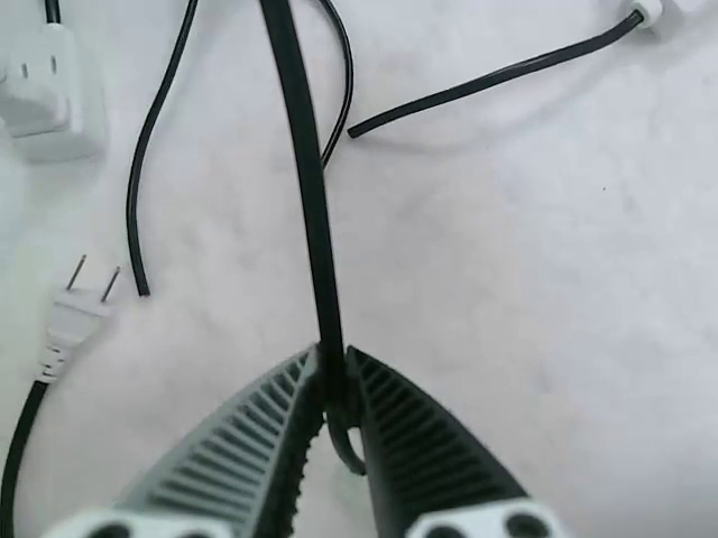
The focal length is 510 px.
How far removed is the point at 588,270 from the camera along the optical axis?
20.2 cm

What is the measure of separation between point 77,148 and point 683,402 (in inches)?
10.71

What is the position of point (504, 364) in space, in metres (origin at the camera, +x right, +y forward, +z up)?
(0.056, 0.200, -0.037)

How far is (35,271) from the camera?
22.9cm

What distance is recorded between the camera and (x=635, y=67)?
21.2 centimetres

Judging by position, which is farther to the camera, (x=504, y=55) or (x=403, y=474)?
(x=504, y=55)

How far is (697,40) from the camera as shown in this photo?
0.211 metres

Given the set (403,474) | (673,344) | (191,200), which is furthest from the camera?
(191,200)

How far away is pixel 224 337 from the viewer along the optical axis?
8.46 inches

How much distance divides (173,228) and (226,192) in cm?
2.8

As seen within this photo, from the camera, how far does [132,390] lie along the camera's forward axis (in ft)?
0.706

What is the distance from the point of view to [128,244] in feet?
0.744

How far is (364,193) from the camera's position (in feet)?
0.712

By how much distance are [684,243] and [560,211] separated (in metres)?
0.048

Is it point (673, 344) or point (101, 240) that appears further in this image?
point (101, 240)

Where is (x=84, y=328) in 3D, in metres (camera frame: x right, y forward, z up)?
(-0.120, 0.222, -0.025)

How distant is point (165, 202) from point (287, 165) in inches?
2.27
